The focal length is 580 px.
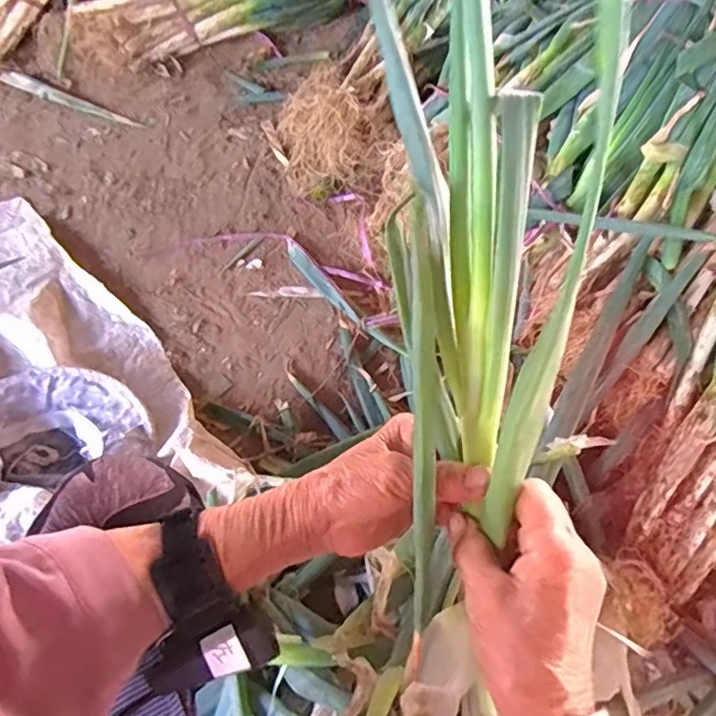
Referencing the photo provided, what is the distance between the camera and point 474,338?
34.8 cm

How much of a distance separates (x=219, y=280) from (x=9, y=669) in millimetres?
785

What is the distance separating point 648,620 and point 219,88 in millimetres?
1268

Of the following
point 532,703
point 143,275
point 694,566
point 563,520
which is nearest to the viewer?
point 532,703

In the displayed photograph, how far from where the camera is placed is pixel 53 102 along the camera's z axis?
1.231 m

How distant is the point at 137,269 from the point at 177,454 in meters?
0.422

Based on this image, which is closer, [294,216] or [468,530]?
[468,530]

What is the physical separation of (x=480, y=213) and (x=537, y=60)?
2.641ft

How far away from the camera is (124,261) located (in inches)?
41.14

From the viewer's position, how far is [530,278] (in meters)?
0.877

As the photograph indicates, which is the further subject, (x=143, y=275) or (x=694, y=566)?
(x=143, y=275)

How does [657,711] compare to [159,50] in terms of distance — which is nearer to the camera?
[657,711]

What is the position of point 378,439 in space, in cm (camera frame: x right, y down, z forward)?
(1.4, 5.2, 37.0)

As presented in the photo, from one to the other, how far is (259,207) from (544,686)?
0.980 m

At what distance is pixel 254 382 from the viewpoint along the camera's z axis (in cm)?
93.8

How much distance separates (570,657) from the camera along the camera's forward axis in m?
0.280

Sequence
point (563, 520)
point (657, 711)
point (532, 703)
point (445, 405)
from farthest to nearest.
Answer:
point (657, 711)
point (445, 405)
point (563, 520)
point (532, 703)

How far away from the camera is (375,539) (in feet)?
1.210

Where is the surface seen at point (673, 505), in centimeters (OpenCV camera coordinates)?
(38.8, 18.0, 70.0)

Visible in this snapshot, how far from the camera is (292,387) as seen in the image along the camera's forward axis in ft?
3.028

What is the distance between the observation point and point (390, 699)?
518mm

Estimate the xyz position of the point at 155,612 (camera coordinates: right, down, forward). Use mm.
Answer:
(-114, 144, 337)

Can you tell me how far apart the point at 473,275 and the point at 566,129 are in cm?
67.8
